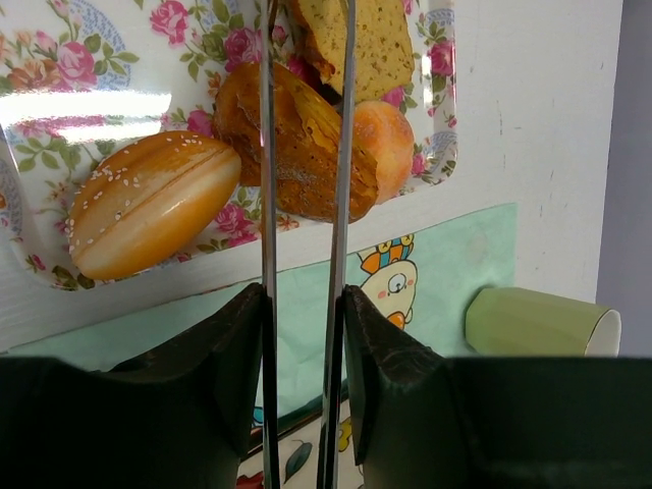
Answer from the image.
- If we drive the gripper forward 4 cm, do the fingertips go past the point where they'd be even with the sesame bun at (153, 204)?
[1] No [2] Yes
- 2
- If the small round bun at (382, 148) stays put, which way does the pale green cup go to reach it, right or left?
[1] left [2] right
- 1
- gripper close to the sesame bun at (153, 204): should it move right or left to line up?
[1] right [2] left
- 2
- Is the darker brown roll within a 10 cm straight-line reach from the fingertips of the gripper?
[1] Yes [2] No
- 1
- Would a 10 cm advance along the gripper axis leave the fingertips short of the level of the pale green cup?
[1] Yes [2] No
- 2
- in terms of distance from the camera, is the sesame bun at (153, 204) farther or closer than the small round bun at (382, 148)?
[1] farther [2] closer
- 2
